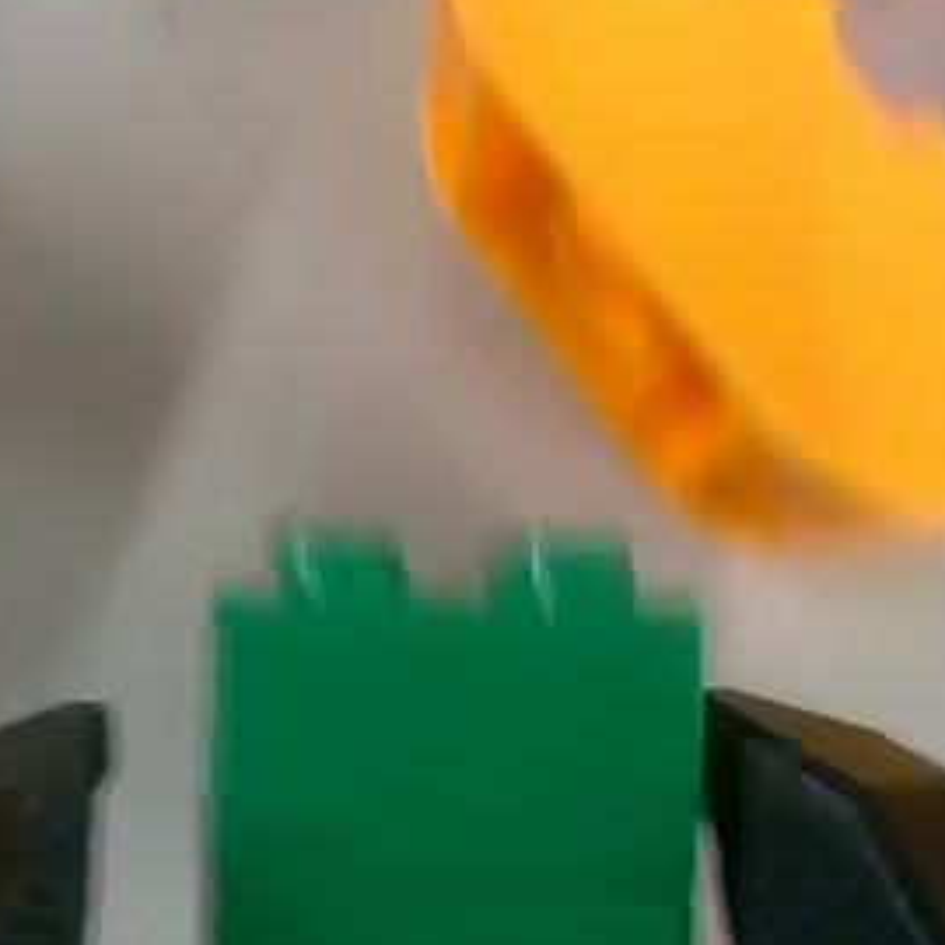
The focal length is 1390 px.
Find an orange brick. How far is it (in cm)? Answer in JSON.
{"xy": [757, 260], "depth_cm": 8.7}
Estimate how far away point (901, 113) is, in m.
0.118
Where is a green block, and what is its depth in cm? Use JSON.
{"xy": [446, 855], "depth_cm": 9.2}
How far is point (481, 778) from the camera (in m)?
0.092
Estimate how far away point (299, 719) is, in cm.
9.3
